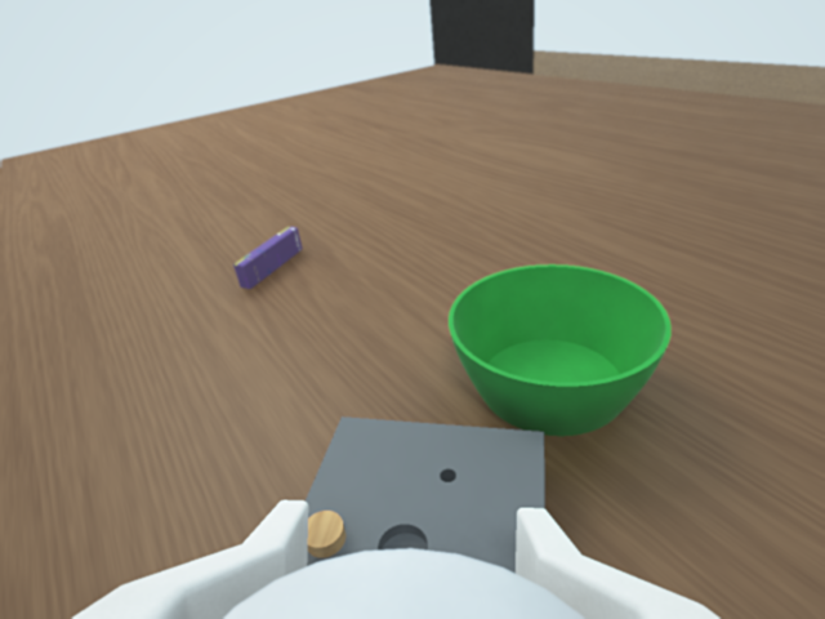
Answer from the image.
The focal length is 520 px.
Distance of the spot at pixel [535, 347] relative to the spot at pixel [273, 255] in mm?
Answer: 223 millimeters
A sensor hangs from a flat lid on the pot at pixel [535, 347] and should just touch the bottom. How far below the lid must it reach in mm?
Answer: 41 millimeters
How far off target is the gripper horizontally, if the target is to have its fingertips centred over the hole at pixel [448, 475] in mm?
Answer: 52 millimeters
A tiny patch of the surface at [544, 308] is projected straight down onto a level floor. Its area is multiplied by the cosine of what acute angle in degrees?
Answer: 70°
